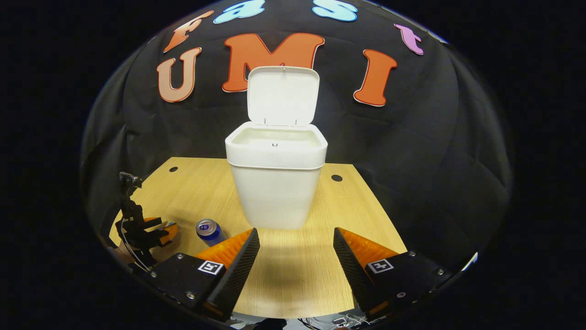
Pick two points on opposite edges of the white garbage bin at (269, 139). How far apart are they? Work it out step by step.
Real size ≈ 17.9 cm
Edge pixels: (225, 147), (326, 147)
Apparent size = 326 - 225 = 101 px
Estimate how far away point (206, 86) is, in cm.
41.0
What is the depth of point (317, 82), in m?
0.320
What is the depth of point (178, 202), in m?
0.414
